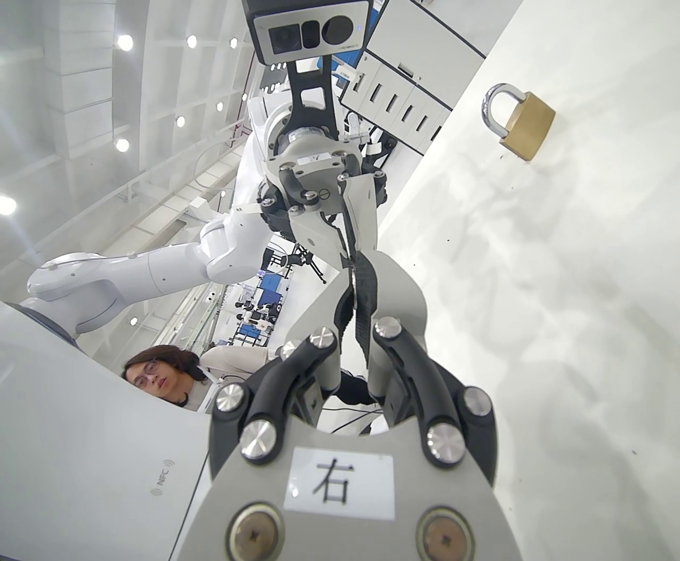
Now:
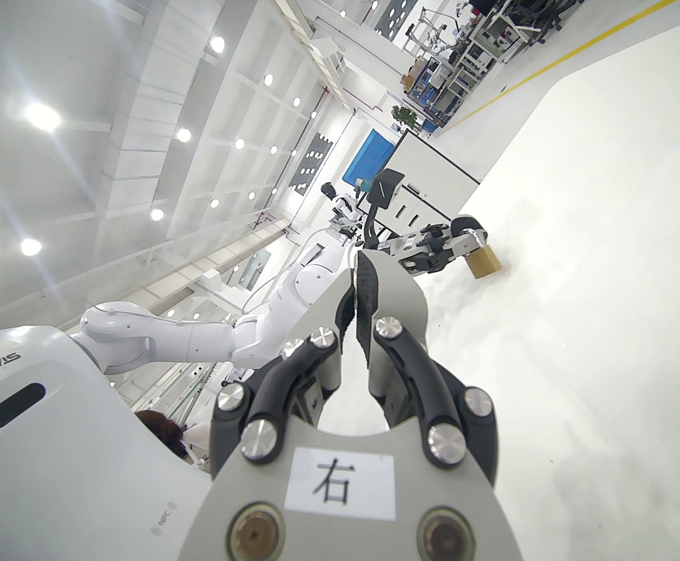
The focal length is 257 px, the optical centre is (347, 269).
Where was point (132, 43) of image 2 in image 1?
out of view
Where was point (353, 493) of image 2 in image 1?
on the gripper
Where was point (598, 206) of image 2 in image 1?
out of view
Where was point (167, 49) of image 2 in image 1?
out of view
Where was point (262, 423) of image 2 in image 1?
on the gripper
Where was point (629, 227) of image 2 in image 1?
out of view
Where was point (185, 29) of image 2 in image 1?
out of view
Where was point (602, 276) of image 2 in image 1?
out of view
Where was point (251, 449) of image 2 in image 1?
on the gripper
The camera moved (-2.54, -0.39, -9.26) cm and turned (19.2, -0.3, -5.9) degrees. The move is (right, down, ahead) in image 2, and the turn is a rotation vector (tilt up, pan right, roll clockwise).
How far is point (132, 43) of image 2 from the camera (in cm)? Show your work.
In image 1: out of view, so can't triangulate
Depth ≈ 297.8 cm
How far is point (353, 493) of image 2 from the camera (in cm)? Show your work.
In image 1: it moves with the camera, so can't triangulate
Depth ≈ 5.3 cm
